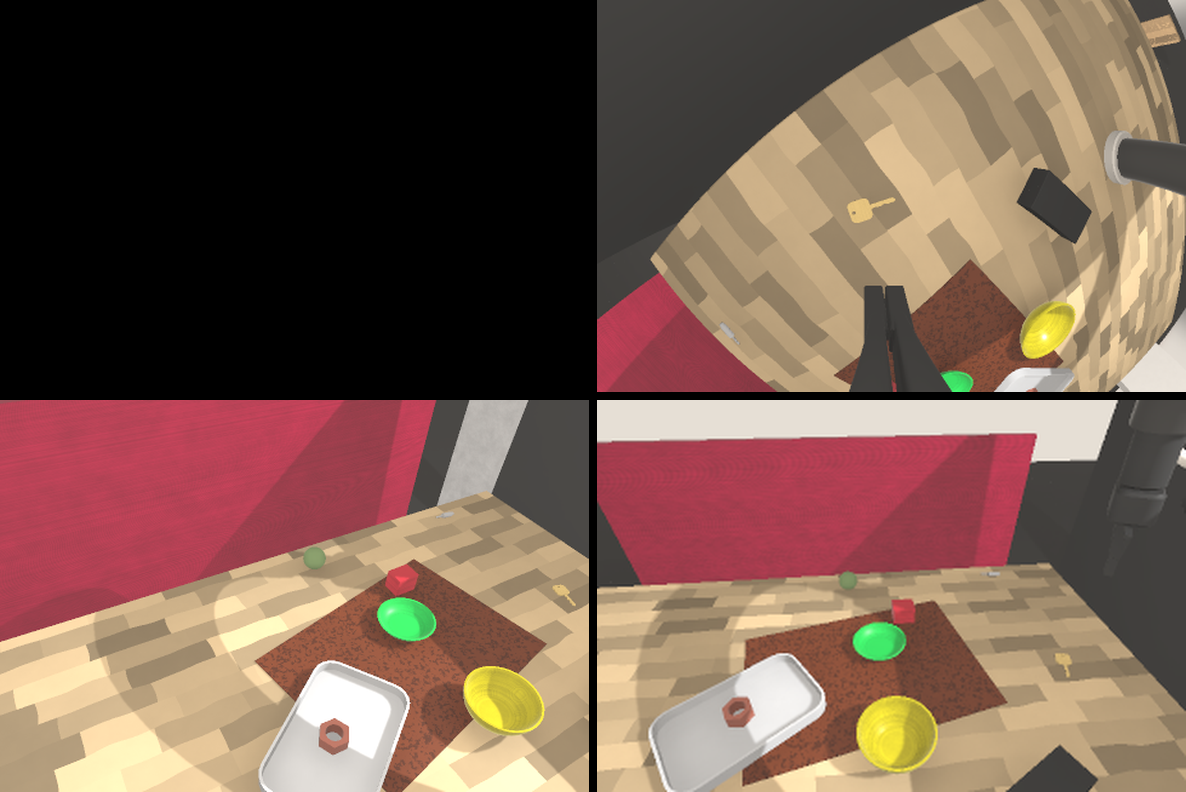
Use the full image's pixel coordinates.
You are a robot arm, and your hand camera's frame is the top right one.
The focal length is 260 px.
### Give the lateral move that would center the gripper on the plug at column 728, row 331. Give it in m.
Probably 0.22 m to the left.

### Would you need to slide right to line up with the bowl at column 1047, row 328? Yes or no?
Yes

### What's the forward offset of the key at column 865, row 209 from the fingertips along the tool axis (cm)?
19 cm in the pointing direction.

